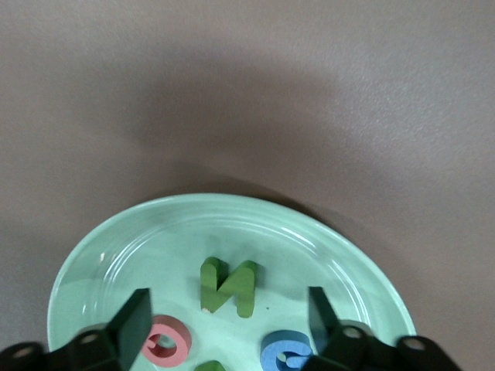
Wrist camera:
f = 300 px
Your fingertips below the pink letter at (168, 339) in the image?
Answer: no
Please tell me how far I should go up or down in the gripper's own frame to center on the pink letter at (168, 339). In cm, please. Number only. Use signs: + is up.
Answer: -3.7
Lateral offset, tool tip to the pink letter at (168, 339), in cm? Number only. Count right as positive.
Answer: -3.8
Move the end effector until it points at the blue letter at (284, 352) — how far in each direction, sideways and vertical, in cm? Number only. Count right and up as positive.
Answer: [3.1, -3.9]
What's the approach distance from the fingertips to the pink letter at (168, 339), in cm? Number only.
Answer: 1.5
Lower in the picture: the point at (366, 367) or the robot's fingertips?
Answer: the point at (366, 367)
